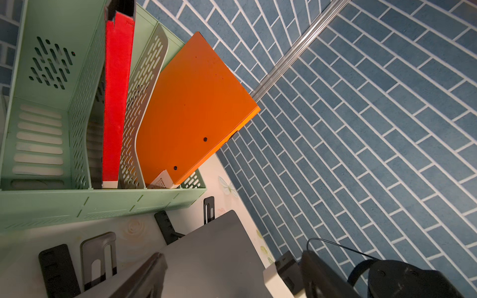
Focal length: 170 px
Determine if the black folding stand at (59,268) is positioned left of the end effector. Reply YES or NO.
YES
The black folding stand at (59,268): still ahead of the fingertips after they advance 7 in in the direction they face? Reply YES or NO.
NO
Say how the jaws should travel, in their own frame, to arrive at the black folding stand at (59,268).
left 9.7 in, down 5.8 in, forward 3.3 in
